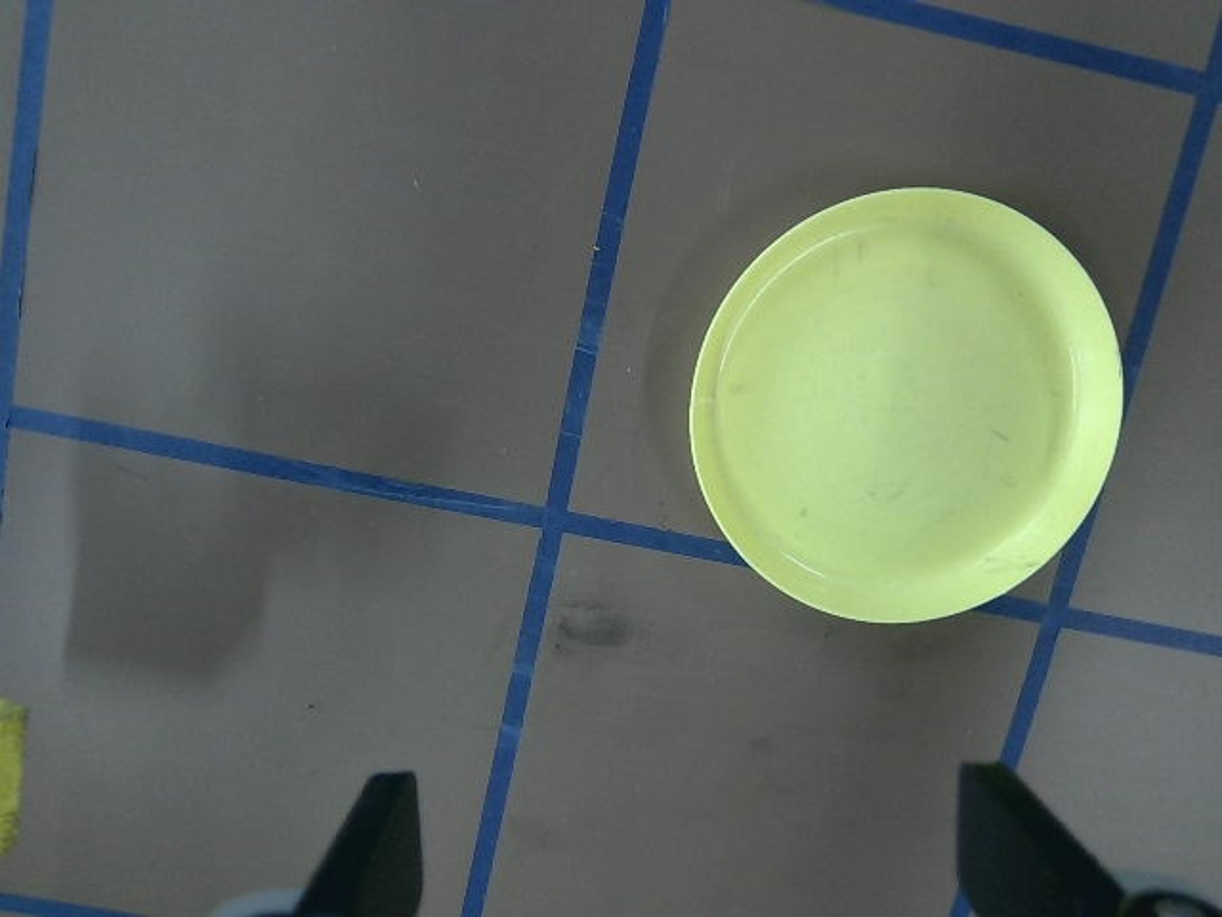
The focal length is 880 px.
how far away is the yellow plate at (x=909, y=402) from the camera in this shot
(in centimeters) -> 38.8
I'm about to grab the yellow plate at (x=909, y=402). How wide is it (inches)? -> 7.4
